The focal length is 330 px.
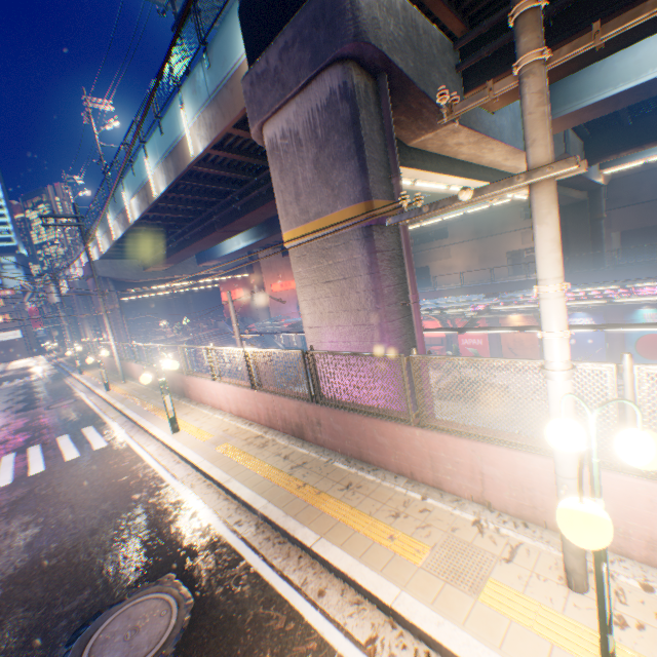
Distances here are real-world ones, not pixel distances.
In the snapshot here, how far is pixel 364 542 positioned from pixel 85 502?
653 cm

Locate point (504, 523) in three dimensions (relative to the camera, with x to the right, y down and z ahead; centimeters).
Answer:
(235, 259, 438)

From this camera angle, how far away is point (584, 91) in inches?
438

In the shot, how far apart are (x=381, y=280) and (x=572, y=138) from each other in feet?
61.4

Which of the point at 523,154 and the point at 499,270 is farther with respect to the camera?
the point at 499,270

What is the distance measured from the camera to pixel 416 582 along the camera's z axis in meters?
3.80

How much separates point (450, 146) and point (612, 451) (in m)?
9.67

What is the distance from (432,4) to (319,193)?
481cm

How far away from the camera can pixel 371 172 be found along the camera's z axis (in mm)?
6984

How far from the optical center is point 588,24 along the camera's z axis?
273 inches

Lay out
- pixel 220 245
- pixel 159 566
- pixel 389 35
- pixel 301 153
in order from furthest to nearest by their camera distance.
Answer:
pixel 220 245 → pixel 301 153 → pixel 389 35 → pixel 159 566

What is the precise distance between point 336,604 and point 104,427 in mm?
11845

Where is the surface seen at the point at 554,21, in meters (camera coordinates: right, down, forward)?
(5.03, -6.83, 7.29)

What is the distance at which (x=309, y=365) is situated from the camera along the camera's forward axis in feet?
22.5

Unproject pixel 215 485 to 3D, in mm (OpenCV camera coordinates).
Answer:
(-2400, 3312, 6949)

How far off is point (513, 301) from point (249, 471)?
1798cm

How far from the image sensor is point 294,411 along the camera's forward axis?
25.5ft

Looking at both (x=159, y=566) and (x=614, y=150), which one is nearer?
(x=159, y=566)

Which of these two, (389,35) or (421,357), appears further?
(389,35)

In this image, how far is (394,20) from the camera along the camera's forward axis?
678 cm

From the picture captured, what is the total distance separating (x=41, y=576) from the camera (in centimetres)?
527

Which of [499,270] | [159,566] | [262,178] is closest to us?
[159,566]

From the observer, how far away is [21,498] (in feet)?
26.2
